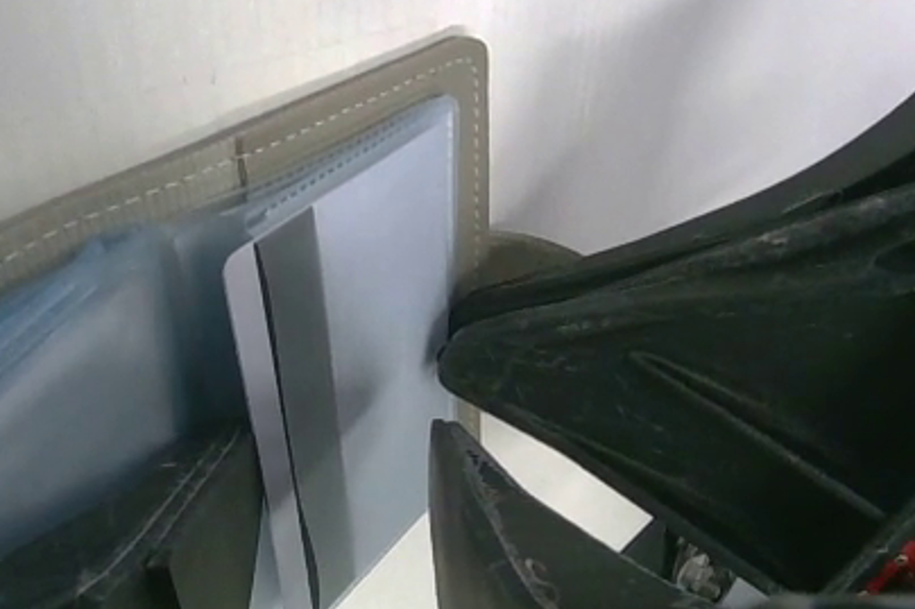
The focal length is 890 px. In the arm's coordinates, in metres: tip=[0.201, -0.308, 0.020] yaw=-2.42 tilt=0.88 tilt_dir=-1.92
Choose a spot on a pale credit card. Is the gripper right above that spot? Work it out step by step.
Pale credit card: pixel (358, 324)
Spot straight below the gripper: (314, 416)
Offset right in the picture ≈ 0.013 m
Offset up in the picture ≈ 0.013 m
Picture right, in the arm's axes = (cos(yaw), sin(yaw)) = (cos(-2.42), sin(-2.42)) = (-0.751, -0.661)
Picture up, in the arm's axes = (-sin(yaw), cos(yaw)) = (0.661, -0.751)
Move = offset right × picture right + offset up × picture up = 0.013 × (-0.751, -0.661) + 0.013 × (0.661, -0.751) = (-0.001, -0.018) m
Goal = tip + move = (0.201, -0.308) + (-0.001, -0.018) = (0.200, -0.326) m
Length of the move = √((-0.001)² + (-0.018)²) = 0.018 m
Lined up (within 0.02 m)? 0.018 < 0.02, so yes
